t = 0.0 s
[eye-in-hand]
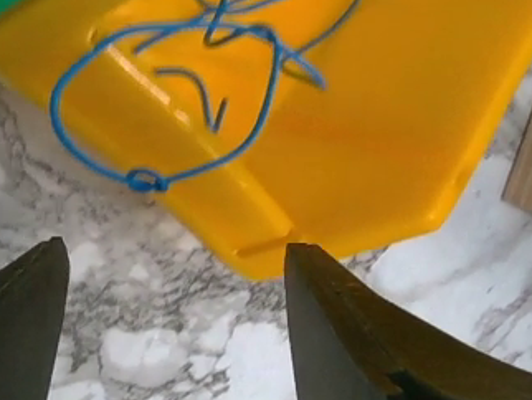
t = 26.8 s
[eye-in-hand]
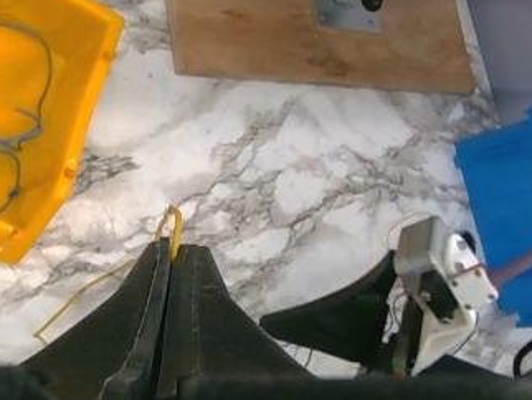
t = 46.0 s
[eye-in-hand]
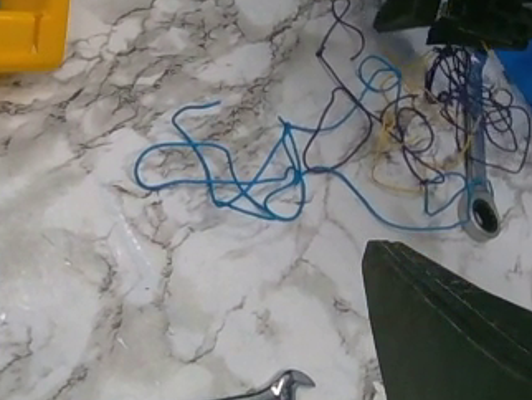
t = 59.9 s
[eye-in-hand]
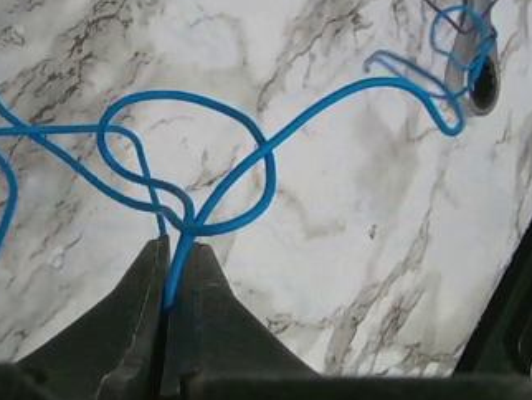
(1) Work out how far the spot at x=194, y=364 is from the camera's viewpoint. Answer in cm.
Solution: 7.9
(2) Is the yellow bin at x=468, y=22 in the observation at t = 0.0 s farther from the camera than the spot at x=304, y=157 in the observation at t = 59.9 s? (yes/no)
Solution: No.
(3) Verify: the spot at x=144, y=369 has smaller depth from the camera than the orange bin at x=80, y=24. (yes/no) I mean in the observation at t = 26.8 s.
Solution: Yes.
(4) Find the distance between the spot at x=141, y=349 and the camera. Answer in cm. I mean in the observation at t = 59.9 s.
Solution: 8.3
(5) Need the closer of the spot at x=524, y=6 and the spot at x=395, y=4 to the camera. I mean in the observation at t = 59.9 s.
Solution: spot at x=395, y=4
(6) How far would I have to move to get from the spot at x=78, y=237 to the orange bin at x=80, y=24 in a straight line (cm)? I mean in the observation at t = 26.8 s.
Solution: 15.5
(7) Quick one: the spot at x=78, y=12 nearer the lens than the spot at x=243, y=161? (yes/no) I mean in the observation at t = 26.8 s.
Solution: Yes.
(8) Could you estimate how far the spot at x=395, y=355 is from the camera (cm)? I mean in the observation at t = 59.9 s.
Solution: 32.3
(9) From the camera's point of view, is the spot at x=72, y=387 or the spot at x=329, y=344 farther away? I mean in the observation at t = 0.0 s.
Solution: spot at x=72, y=387
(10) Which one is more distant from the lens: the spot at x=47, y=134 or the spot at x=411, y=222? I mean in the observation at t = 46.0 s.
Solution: spot at x=411, y=222
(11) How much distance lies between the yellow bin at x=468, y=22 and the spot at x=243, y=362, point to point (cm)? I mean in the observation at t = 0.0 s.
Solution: 15.5
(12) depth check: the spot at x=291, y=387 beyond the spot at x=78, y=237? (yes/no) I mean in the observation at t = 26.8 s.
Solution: No.
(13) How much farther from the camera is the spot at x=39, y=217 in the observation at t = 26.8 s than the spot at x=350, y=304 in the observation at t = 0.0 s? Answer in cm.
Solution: 29.0
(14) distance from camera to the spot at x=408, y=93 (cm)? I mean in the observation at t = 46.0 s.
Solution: 54.2
